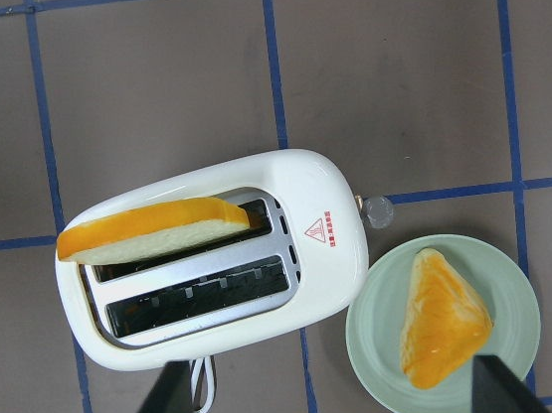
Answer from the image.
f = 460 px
| closest between the spot at 149,326 and the spot at 207,3 | spot at 149,326 |
| 3D distance between the spot at 350,24 and the spot at 20,268 (centimeters) | 43.4 |
| the small lever knob z distance from camera (centimeters) | 33.9 |
